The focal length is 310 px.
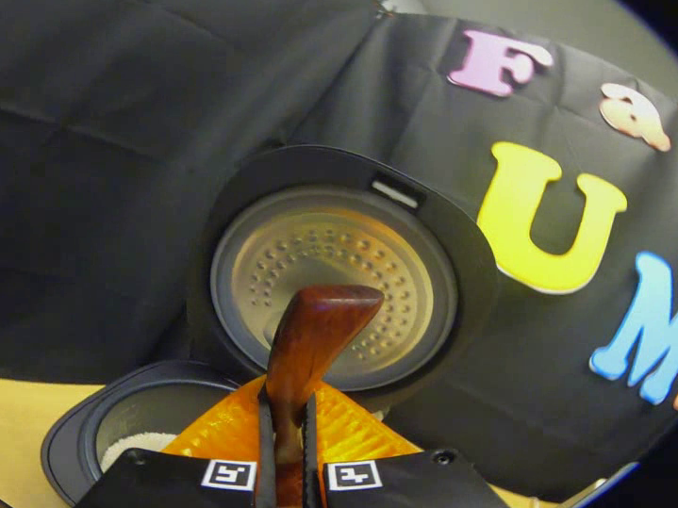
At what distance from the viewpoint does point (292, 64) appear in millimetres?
709

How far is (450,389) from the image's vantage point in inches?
21.92

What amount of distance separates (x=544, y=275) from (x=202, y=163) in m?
0.844

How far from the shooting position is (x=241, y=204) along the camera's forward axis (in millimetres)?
202

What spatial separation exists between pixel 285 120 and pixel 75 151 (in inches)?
22.12

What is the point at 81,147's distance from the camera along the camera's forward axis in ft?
1.347

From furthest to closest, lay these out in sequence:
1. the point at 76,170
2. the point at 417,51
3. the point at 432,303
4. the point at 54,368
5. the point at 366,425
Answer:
1. the point at 417,51
2. the point at 54,368
3. the point at 76,170
4. the point at 432,303
5. the point at 366,425

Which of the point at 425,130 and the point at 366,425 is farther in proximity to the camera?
the point at 425,130

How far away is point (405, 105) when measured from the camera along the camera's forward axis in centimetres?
72.9

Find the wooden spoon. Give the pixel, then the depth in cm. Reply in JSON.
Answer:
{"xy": [309, 338], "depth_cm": 9.1}

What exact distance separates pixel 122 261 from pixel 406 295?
0.689 meters

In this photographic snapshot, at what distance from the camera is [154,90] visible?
1.573ft

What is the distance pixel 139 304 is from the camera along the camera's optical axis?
0.666 meters

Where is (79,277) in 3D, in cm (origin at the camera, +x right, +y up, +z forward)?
(-61.0, -6.8, 51.1)

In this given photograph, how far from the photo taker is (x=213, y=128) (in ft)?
2.098

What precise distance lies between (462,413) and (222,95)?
3.354ft

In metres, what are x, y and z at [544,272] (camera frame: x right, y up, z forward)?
(0.439, -0.045, 0.519)

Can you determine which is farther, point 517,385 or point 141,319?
point 141,319
